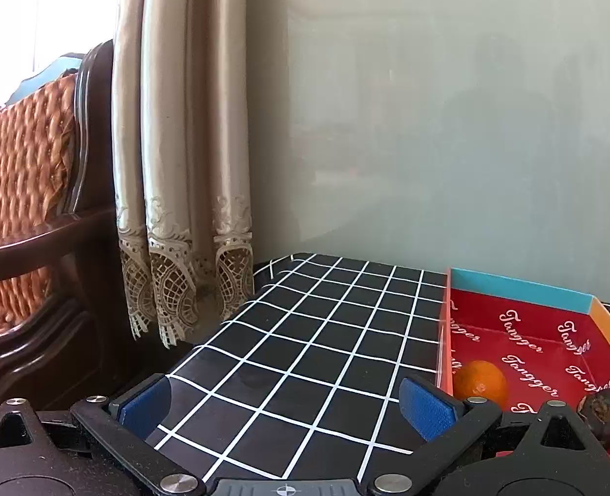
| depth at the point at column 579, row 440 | 63 millimetres. |
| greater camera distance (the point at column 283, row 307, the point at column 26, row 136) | The point at column 26, row 136. |
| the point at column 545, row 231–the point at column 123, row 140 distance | 621 millimetres. |
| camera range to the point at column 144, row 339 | 545 millimetres. |
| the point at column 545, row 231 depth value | 454 millimetres. |
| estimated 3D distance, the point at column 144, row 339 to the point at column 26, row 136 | 514 millimetres. |
